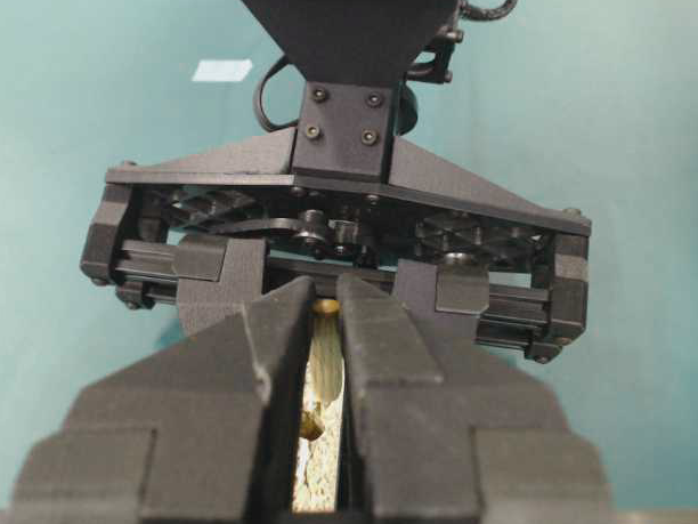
(1) Find the real distance, not the image one, between the surface at <95, 456> and the surface at <95, 186>. No need to be exact.
Solution: 10 inches
(2) How far does the camera sit from the surface at <95, 456>? No need to be exact.
Solution: 3 inches
(3) Tell me how far into the scene the surface at <95, 186> sits, measured from the camera. No need to be exact.
Solution: 12 inches
